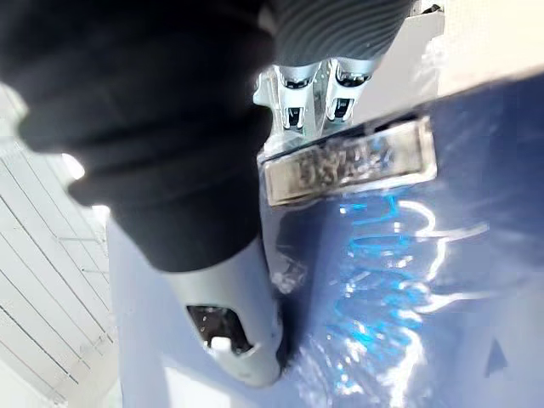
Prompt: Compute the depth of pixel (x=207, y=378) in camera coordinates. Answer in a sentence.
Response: The camera sees pixel (x=207, y=378) at a depth of 4.5 in.

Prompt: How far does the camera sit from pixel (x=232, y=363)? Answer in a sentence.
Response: The depth of pixel (x=232, y=363) is 3.2 in.

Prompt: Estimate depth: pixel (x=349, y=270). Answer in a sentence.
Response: In this image, the depth of pixel (x=349, y=270) is roughly 3.8 in.

